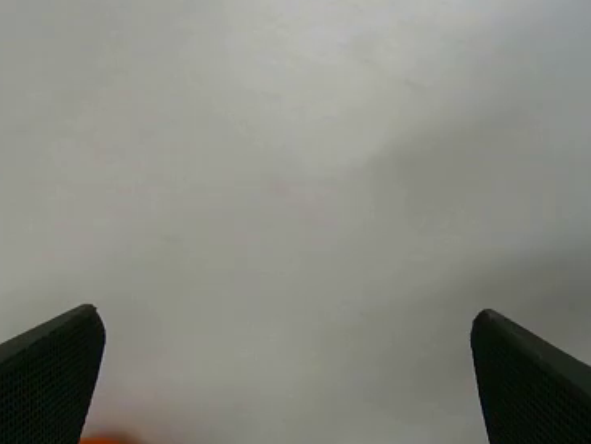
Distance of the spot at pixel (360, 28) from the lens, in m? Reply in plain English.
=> The spot at pixel (360, 28) sits 0.275 metres from the camera.
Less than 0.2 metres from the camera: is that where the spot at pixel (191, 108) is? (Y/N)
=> N
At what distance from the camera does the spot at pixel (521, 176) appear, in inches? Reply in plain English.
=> The spot at pixel (521, 176) lies at roughly 10.4 inches from the camera.
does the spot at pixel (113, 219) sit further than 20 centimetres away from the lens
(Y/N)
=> Y
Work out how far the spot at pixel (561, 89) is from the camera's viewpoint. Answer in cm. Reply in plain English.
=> The distance from the camera to the spot at pixel (561, 89) is 25.4 centimetres.
